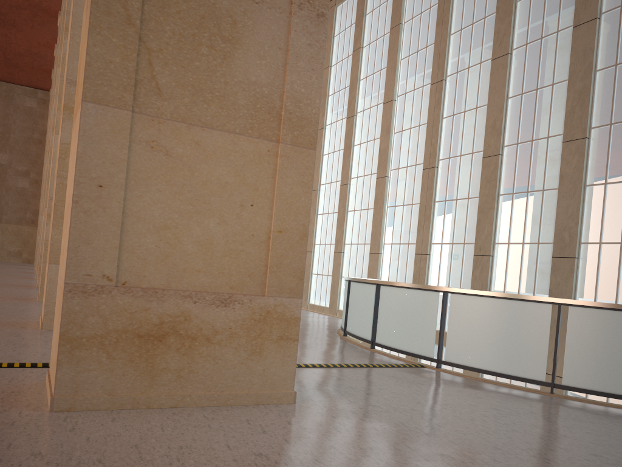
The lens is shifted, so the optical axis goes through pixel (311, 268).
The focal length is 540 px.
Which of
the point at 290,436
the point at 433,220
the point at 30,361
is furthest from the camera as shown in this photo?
the point at 433,220

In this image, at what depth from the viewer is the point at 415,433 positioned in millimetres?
6513

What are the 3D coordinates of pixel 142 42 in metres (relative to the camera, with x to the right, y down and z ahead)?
(-2.00, -2.69, 6.38)

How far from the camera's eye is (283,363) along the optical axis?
7.36m

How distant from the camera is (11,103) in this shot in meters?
52.4

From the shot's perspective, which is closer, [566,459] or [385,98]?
[566,459]

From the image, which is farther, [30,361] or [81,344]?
[30,361]

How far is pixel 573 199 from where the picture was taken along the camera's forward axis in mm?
15813

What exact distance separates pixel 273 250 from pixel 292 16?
10.4ft

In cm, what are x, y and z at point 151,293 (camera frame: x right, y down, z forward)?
(-193, 30, 651)

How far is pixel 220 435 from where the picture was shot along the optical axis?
5761 millimetres

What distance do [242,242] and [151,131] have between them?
1.77 metres

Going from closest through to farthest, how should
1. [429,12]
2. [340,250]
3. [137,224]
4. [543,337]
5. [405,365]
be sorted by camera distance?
[137,224], [543,337], [405,365], [429,12], [340,250]

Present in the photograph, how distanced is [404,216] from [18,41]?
35572mm

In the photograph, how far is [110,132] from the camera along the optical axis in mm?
6229

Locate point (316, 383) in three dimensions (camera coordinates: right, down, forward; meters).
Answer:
(0.09, 1.90, 8.87)

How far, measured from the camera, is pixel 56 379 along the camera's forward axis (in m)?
6.07

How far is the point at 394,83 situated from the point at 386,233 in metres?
6.85

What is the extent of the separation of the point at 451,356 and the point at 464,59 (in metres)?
13.9

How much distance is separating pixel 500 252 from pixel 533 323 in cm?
863

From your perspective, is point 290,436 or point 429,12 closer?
point 290,436

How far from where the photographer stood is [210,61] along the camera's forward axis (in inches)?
266

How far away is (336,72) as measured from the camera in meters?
29.8
